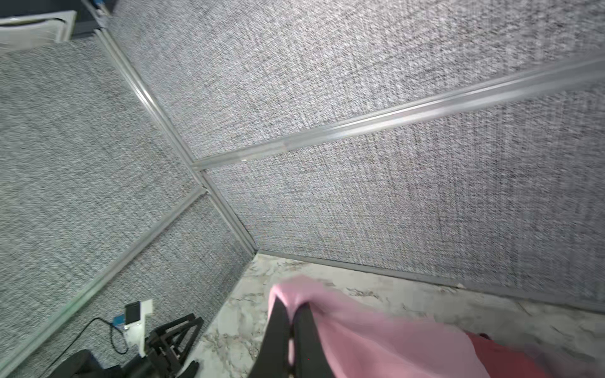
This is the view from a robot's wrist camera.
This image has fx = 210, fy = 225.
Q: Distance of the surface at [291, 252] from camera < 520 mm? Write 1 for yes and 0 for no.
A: 0
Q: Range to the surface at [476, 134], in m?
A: 0.381 m, roughly.
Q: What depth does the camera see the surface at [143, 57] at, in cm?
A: 64.5 cm or so.
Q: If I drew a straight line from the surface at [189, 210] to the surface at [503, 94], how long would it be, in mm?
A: They're about 933 mm apart.
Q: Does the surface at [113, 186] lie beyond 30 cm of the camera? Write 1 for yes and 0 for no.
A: 1
